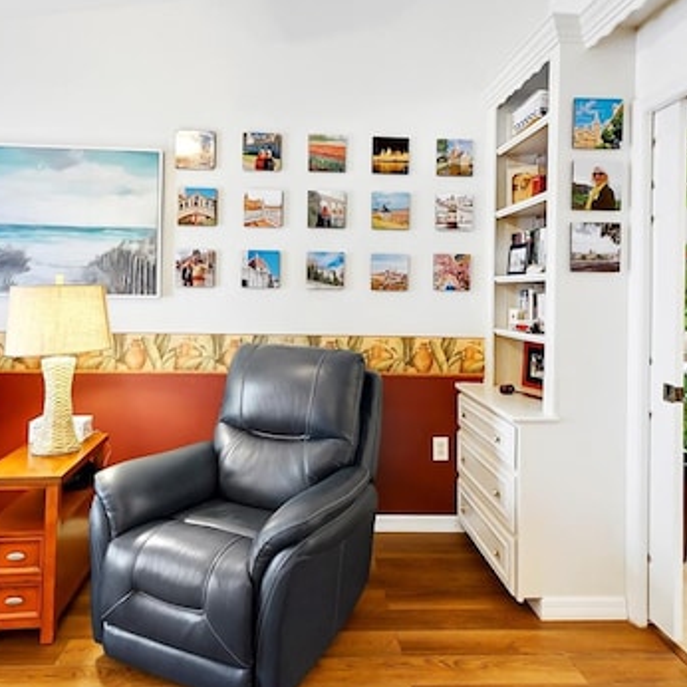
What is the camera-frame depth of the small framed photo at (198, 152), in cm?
319.0
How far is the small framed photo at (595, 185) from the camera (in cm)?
246.1
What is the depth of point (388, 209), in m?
3.271
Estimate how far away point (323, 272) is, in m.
3.256
